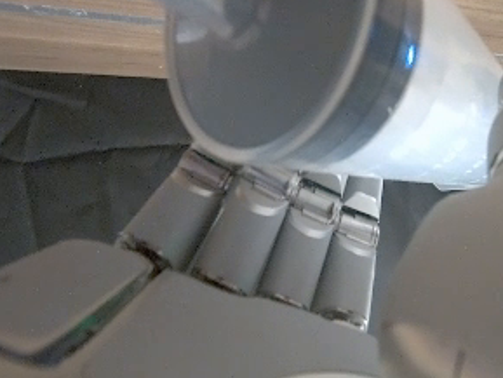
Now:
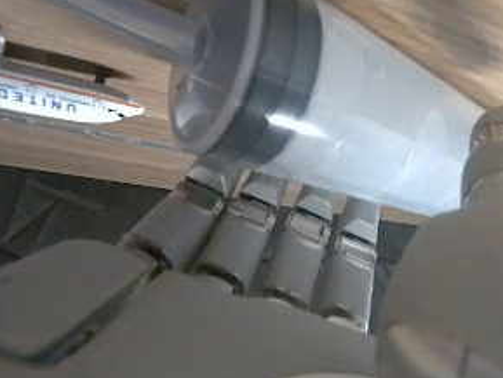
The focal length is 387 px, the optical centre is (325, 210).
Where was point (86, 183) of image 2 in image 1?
[60, 80]
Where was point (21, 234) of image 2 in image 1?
[9, 139]
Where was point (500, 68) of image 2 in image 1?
out of view
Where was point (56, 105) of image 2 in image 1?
out of view
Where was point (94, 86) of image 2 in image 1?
out of view
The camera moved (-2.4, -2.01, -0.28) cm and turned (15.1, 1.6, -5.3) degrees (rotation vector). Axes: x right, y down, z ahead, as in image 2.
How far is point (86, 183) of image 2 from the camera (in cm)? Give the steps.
Match in image 1: (60, 80)
Lens distortion: small, but non-square pixels can throw off triangulation
Depth ≈ 51.5 cm
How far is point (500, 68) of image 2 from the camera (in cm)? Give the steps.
Match in image 1: out of view, so can't triangulate
Depth ≈ 14.1 cm
